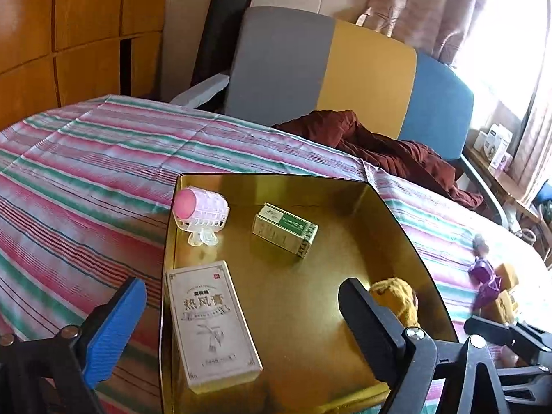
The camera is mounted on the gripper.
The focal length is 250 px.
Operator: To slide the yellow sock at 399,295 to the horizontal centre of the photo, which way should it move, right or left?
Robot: left
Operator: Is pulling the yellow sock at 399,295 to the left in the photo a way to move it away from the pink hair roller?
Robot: no
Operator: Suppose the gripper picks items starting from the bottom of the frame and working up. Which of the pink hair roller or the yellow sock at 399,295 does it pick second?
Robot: the pink hair roller
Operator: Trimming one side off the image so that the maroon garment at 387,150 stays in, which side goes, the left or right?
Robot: left
